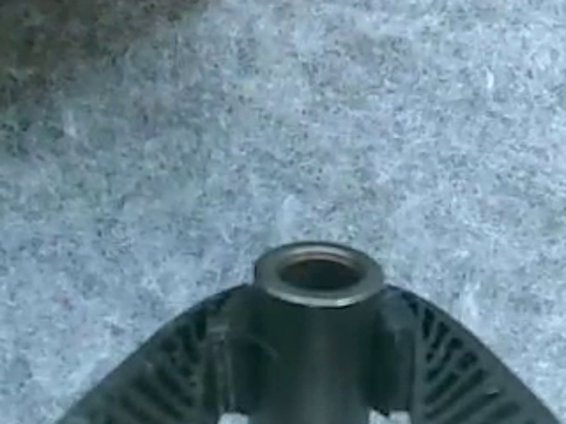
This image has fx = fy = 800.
Relative to the camera, the surface at (223, 269) sits at a depth of seven inches.
distance from the surface at (260, 368) to the surface at (75, 89) is roughly four inches
The distance from the camera to the black sleeve at pixel (312, 370) is four inches.
The surface at (223, 269) and the black sleeve at pixel (312, 370) sit about three inches from each other.
In this image, the depth of the surface at (282, 16) is roughly seven inches.
